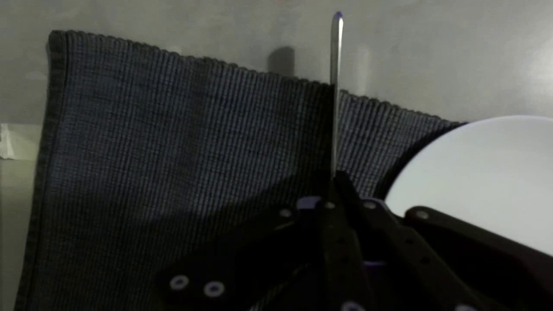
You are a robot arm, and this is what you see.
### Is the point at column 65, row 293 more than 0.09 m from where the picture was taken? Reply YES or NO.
YES

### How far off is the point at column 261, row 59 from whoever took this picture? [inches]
I'd say 7.4 in.

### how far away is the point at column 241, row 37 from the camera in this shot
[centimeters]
I'd estimate 18.9 cm.

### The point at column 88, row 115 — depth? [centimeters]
Approximately 19.0 cm.

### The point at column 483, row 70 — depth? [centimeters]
The depth is 17.6 cm.

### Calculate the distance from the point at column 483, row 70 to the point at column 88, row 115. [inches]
Somewhere around 9.0 in.

